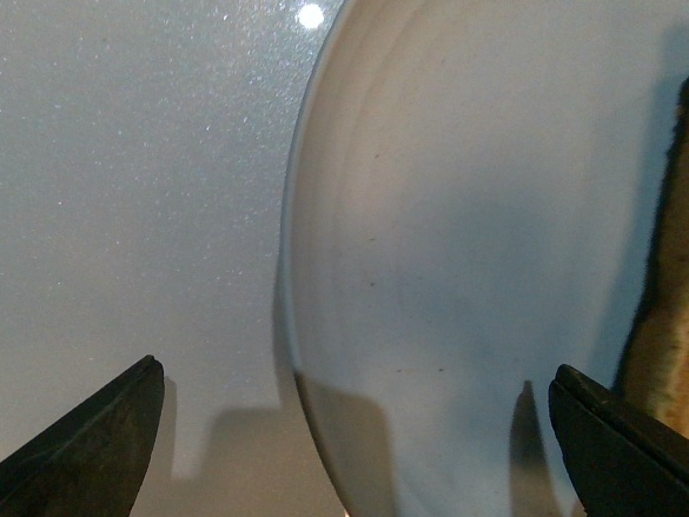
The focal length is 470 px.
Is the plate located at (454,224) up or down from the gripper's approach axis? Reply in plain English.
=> To aim directly at the plate located at (454,224), the end effector must shift, in its own frame, up.
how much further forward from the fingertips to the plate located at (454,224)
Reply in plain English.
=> The axial distance from the jaws to the plate located at (454,224) is 2.6 cm.
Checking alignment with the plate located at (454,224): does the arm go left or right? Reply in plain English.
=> Relative to my fingers, the plate located at (454,224) is on my right.
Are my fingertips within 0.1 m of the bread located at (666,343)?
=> yep
